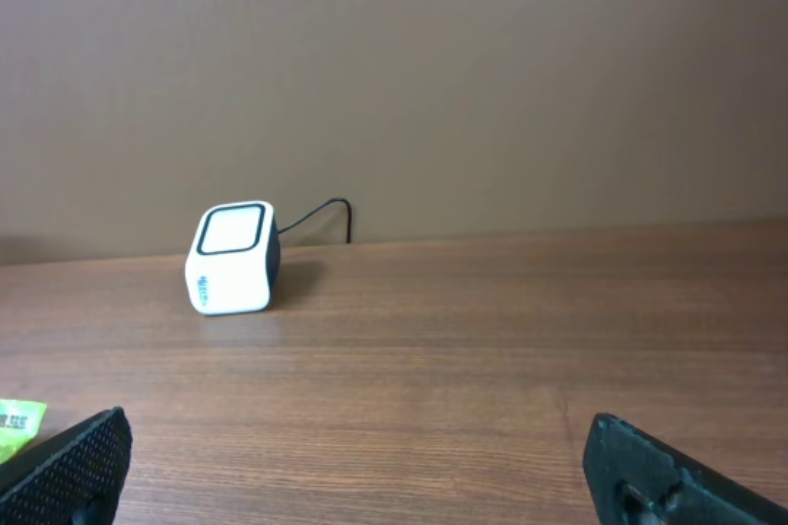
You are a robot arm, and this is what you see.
> Fingertips to the white barcode scanner @ column 234, row 260: how far in cm? A rough figure will do.
42
